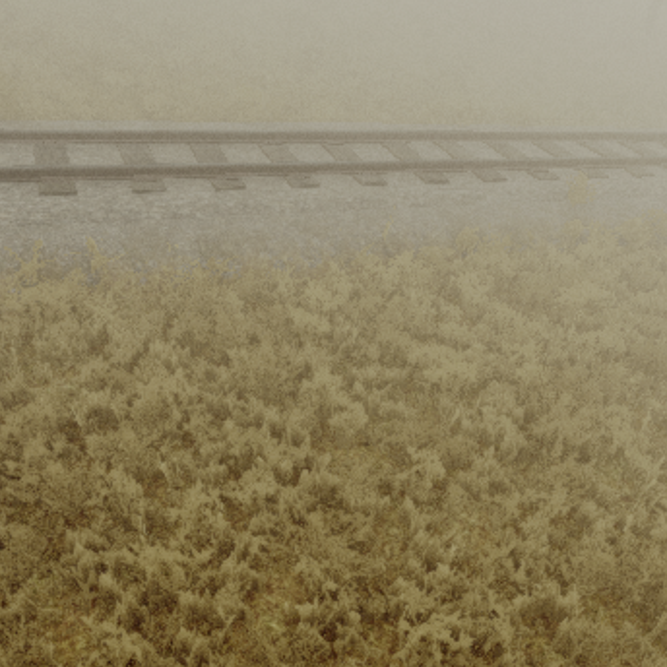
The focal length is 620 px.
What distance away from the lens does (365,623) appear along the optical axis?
485 centimetres

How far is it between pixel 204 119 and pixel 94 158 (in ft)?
13.2

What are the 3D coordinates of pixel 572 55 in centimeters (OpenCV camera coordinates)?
(917, -1021, 2527)

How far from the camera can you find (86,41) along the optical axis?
17.8 meters

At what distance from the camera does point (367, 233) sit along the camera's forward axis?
10.0m

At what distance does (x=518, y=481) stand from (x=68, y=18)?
62.0ft

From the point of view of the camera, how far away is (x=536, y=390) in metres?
7.16

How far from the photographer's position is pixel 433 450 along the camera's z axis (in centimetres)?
589

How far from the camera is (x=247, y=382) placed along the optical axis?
7001 mm

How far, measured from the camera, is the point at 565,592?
16.5 ft

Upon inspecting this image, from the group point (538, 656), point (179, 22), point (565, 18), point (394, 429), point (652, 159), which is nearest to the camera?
point (538, 656)

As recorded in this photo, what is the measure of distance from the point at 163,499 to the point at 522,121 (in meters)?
13.6

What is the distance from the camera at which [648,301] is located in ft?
30.6

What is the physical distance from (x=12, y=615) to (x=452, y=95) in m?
16.4

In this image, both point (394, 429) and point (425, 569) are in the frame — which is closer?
point (425, 569)

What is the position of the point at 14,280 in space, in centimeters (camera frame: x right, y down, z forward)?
(-386, -55, 804)

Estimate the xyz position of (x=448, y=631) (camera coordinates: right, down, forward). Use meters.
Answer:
(0.84, 2.18, 4.18)

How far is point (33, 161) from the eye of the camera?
10.4 meters

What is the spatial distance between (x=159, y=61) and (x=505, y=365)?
508 inches

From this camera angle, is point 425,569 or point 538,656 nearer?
point 538,656

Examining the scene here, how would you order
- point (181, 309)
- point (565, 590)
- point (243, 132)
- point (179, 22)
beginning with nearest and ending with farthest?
1. point (565, 590)
2. point (181, 309)
3. point (243, 132)
4. point (179, 22)

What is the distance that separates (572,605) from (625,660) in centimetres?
63
